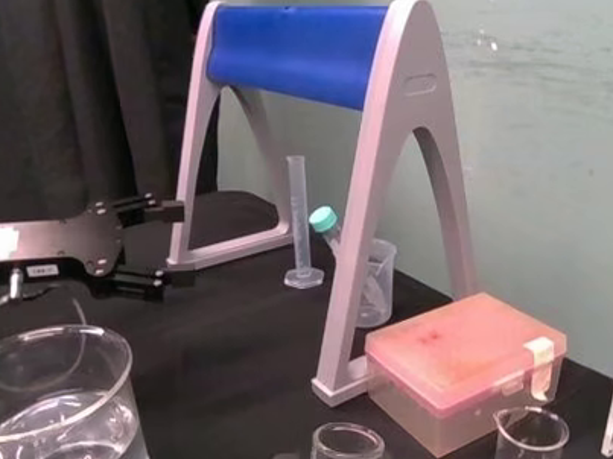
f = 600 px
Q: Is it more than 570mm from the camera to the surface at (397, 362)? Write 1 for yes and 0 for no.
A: 0
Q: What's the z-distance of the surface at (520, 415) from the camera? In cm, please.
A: Somewhere near 35.2cm.
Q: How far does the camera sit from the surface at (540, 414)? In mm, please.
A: Roughly 349mm.
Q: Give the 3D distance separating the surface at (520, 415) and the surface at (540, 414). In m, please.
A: It's about 0.011m.
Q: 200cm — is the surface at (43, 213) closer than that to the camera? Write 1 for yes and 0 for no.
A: 1
